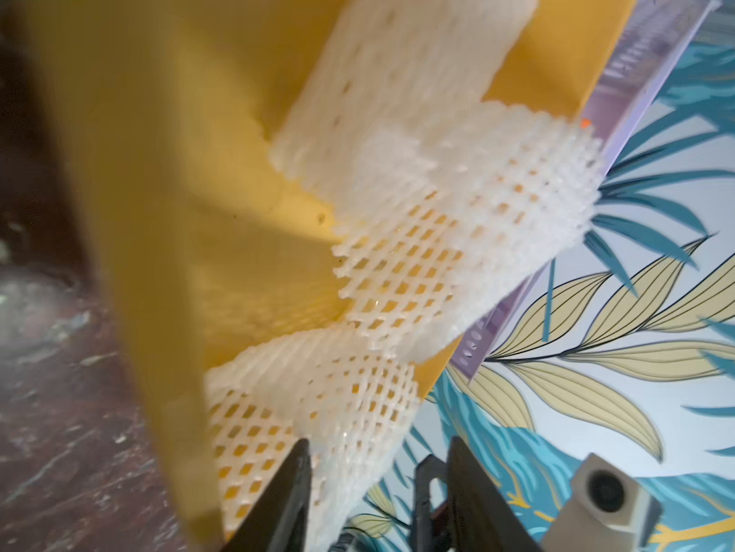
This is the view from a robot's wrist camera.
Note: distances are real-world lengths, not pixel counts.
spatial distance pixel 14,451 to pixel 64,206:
7.2 centimeters.
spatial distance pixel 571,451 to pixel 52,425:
59.7 centimeters.
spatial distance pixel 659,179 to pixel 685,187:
3.0 centimeters.
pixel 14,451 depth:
9.1 centimeters.
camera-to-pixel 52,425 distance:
9.6 centimeters.
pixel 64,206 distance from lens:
7.2 centimeters.
